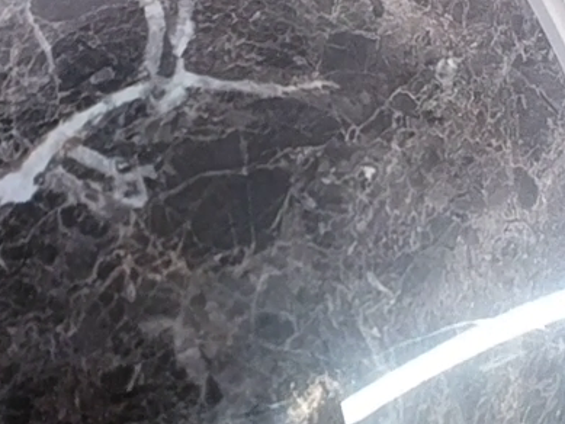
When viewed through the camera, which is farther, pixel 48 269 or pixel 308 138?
pixel 308 138

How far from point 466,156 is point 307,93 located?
6.4cm

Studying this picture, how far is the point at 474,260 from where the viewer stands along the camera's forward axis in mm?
158

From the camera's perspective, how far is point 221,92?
12.2cm

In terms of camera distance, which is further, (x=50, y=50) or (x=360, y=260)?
(x=360, y=260)

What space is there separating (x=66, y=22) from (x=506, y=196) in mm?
153

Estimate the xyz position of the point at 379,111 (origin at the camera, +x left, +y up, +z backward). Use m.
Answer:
(-0.029, 0.030, -0.146)

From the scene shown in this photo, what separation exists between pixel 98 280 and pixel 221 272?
29 mm

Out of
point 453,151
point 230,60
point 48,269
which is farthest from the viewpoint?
point 453,151

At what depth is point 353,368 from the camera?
130 millimetres

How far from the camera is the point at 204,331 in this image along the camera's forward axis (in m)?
0.112

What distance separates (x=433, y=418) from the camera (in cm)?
14.2

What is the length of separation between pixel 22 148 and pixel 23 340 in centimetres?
4.1

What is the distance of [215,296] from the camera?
0.114m

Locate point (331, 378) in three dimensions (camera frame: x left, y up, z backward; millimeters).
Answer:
(-13, -44, -126)

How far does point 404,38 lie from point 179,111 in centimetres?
8.4

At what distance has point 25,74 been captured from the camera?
99 mm

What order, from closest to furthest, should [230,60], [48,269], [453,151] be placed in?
[48,269] → [230,60] → [453,151]

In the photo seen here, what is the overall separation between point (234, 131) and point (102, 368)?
0.064 metres

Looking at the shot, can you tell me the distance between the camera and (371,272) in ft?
0.448

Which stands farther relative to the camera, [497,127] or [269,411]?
[497,127]

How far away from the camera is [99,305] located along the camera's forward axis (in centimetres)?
10.1

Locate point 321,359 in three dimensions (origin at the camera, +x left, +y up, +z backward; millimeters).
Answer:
(-10, -38, -126)
